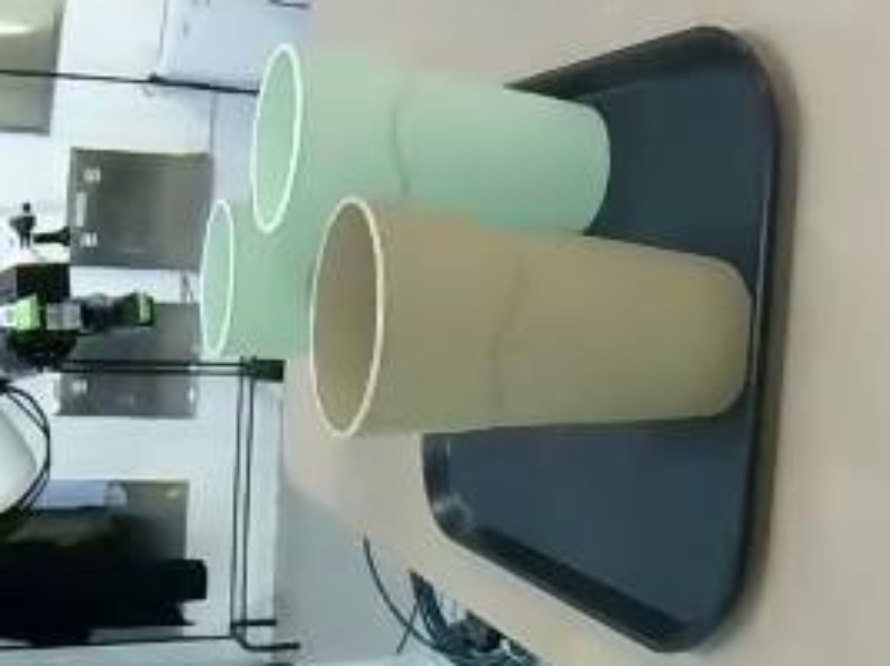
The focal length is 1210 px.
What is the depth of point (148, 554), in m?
4.19
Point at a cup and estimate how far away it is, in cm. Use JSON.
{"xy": [445, 328], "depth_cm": 40.0}
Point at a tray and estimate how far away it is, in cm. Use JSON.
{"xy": [631, 521], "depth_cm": 54.6}
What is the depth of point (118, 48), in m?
3.96
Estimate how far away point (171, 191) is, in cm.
411.5
